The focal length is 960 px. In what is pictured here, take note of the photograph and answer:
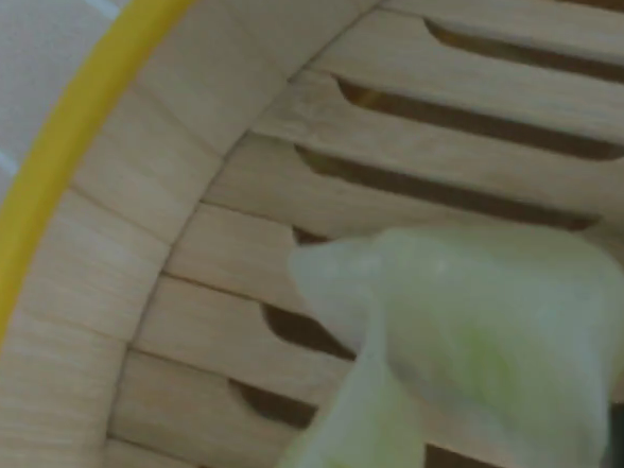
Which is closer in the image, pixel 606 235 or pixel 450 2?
pixel 606 235

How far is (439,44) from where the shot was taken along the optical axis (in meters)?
0.172

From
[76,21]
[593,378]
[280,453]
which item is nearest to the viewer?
[593,378]

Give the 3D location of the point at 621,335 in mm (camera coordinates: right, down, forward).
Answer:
(46, 15, 140)

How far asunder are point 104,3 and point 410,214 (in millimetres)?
101

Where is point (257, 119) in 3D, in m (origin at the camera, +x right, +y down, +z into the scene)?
(-0.010, -0.021, 0.177)

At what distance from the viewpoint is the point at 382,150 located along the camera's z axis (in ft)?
0.556

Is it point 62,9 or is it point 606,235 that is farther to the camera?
point 62,9

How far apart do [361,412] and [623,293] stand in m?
0.043

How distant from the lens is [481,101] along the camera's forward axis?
0.166m

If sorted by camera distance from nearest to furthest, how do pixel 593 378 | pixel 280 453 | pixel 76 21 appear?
pixel 593 378, pixel 280 453, pixel 76 21

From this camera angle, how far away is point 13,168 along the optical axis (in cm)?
22.1

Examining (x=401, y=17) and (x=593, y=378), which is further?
(x=401, y=17)

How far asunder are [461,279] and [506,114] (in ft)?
0.116

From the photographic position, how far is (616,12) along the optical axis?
6.42 inches

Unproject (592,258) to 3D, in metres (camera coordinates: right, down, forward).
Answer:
(0.043, 0.004, 0.143)

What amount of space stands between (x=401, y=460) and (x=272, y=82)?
0.071 meters

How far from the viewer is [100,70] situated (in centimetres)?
13.8

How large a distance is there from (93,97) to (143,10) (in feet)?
0.047

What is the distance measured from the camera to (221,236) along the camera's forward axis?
6.82 inches

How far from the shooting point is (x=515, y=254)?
145 millimetres

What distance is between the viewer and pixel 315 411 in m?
0.159
